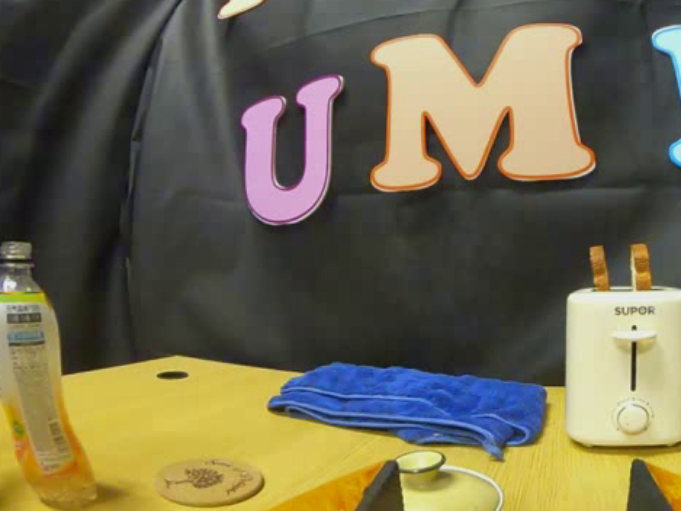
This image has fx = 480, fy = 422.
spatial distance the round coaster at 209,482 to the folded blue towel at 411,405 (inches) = 9.8
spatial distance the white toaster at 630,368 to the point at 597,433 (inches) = 3.3
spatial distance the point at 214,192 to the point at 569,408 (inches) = 36.0
